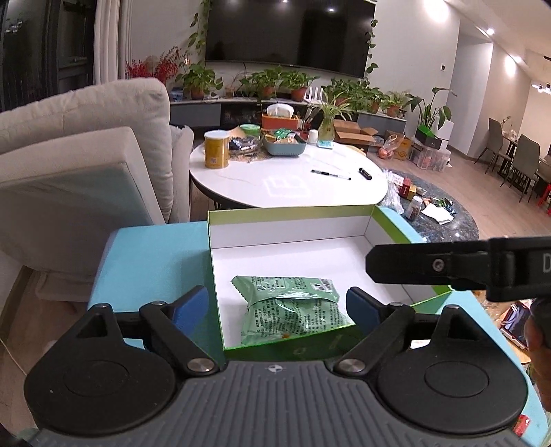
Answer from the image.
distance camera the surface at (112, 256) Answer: approximately 334 mm
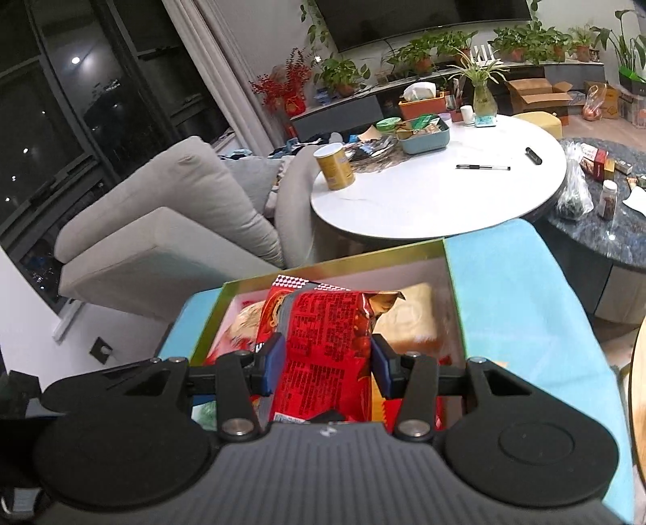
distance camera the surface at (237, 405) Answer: approximately 64 mm
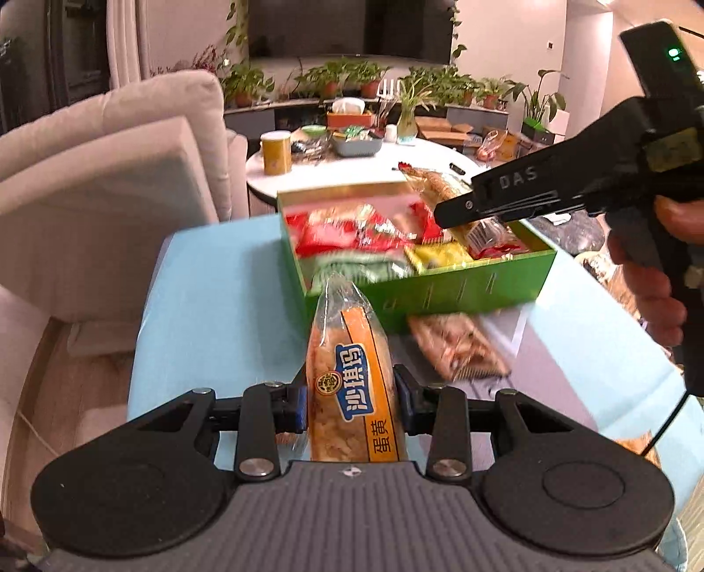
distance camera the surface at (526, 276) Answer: approximately 312 mm
